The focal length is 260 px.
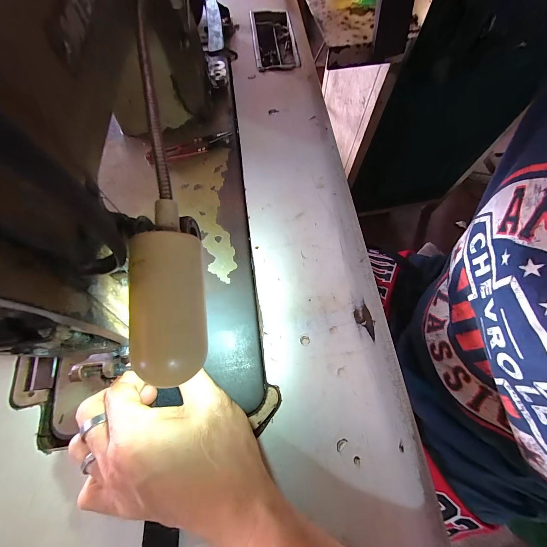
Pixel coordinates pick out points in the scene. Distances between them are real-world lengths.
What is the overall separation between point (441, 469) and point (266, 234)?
1.332 ft

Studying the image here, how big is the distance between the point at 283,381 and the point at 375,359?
8.3cm

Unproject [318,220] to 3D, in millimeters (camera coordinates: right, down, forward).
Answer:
(48, -57, 274)

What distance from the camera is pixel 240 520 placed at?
139 mm

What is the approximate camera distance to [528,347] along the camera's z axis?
18.9cm

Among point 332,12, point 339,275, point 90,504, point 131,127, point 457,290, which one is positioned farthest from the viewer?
point 332,12

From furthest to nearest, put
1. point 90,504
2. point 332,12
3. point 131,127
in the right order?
point 332,12 → point 131,127 → point 90,504

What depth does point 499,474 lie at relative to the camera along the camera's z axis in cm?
32.8

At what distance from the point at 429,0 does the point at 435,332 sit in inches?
21.58

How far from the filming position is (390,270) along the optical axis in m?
0.43

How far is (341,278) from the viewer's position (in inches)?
9.88

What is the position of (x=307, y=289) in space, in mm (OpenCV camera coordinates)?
(33, 15, 246)

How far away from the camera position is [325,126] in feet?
1.11

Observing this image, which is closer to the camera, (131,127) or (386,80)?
(131,127)

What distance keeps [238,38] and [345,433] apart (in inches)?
20.43

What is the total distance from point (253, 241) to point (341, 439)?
0.624 feet

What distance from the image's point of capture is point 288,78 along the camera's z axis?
0.35 meters

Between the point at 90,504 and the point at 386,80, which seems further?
the point at 386,80

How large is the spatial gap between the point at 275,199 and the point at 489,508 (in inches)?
19.10

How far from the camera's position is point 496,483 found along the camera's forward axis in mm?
331

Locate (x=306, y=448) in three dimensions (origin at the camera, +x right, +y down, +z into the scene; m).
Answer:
(0.026, 0.135, 0.199)

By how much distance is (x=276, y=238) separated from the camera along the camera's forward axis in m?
0.27

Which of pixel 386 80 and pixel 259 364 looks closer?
pixel 259 364
